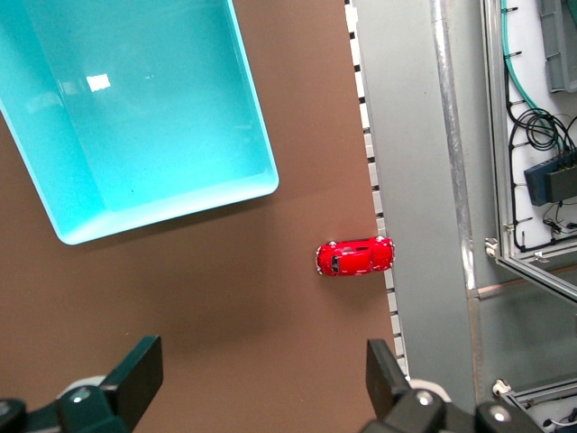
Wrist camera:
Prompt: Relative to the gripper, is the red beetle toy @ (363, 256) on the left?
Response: no

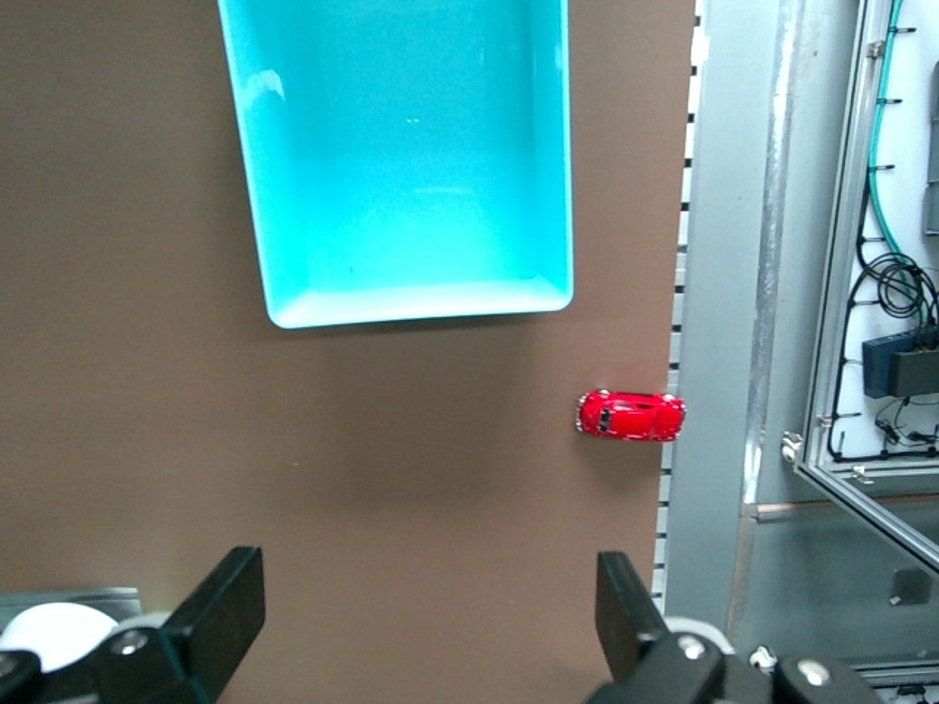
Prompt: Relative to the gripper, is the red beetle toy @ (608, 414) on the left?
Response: no

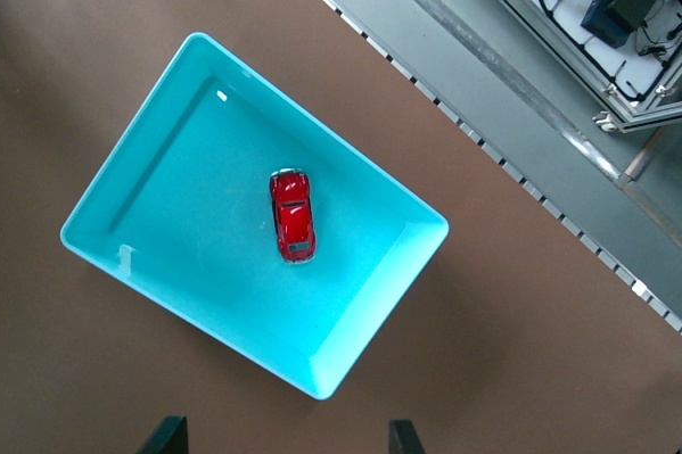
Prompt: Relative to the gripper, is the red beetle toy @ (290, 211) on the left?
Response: yes

